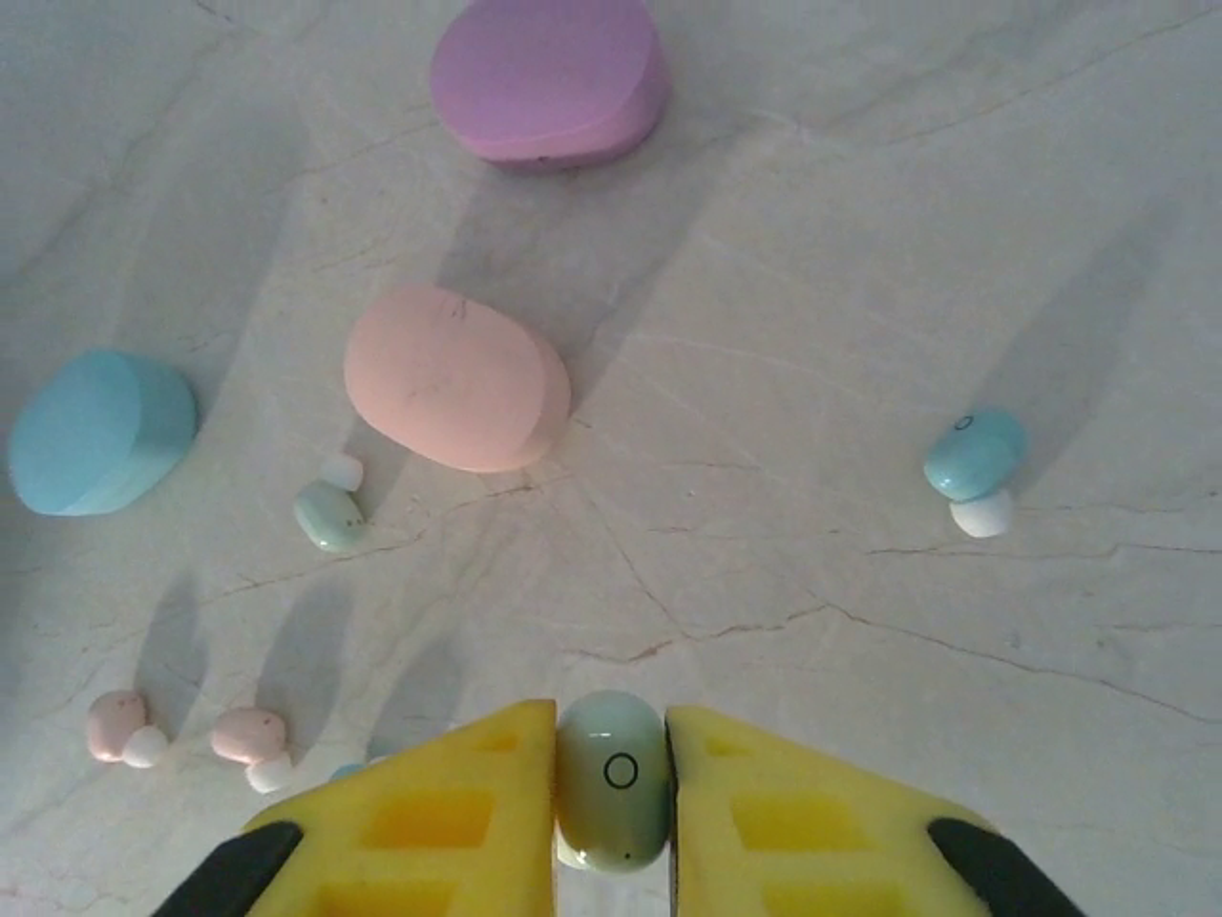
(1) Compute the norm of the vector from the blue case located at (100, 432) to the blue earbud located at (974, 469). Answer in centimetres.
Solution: 23.7
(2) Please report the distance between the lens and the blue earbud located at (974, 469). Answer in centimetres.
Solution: 15.9
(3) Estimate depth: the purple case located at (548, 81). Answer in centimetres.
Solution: 18.1
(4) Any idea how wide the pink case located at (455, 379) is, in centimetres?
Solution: 4.0
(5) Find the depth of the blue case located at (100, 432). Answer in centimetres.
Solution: 22.2
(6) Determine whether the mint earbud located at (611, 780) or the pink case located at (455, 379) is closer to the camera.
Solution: mint earbud
